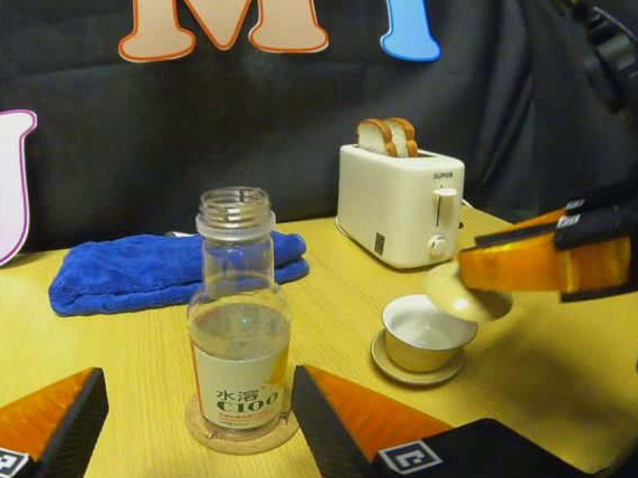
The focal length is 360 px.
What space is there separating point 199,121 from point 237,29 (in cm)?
18.0

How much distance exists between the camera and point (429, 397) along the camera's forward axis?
0.268 m

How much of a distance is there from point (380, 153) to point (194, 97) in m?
0.295

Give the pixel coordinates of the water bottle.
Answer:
[240,337]

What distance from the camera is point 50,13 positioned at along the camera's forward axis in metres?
0.315

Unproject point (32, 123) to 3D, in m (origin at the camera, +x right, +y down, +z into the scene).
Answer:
(-0.409, -0.199, 0.375)

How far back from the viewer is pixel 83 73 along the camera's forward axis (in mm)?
382

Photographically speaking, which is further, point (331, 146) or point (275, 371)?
point (331, 146)

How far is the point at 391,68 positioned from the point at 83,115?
557mm

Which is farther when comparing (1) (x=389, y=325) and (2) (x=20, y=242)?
(2) (x=20, y=242)

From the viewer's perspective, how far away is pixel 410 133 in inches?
20.30

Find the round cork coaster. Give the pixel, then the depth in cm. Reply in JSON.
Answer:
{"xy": [246, 445], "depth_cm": 20.2}

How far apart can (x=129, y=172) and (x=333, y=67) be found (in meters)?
0.410

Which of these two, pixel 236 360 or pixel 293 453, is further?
pixel 293 453

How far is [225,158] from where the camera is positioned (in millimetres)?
551

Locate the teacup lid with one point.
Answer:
(454, 295)

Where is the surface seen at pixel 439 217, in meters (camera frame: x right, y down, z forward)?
(0.166, -0.030, 0.467)

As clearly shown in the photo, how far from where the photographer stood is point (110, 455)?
6.66 inches

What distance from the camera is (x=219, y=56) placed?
1.525 ft

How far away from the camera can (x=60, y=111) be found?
39.1 cm
